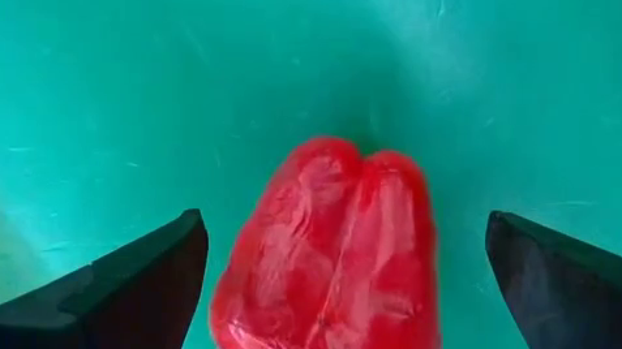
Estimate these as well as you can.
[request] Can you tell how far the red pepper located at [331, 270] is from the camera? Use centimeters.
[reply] 11.0cm
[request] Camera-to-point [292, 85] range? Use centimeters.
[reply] 15.1cm
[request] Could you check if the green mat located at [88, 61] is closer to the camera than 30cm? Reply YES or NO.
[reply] YES
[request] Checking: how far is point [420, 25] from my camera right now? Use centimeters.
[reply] 14.1cm
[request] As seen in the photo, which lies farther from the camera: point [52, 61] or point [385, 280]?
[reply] Point [52, 61]
